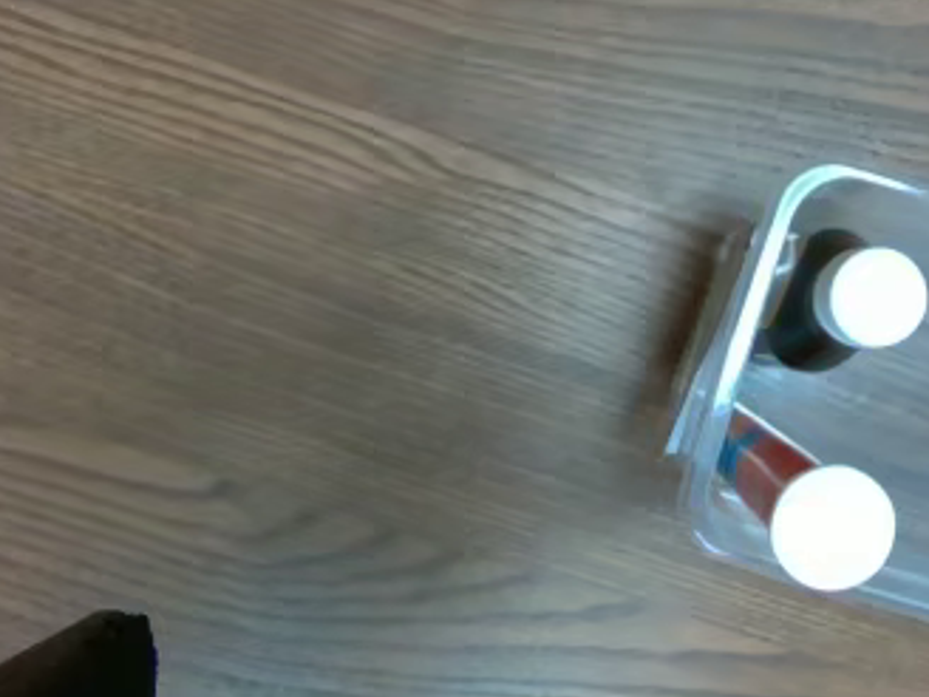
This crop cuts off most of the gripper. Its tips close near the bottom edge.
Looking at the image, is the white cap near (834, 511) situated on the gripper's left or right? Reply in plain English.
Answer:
In this image, the white cap near (834, 511) sits on the gripper's right.
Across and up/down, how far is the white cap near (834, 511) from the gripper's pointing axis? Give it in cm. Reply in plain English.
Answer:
The alignment correction needed for the white cap near (834, 511) in the gripper's frame is 7.5 centimetres right and 7.9 centimetres down.
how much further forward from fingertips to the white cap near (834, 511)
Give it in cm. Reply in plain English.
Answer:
Along where the gripper points, the separation between its tips and the white cap near (834, 511) is 13.2 centimetres.
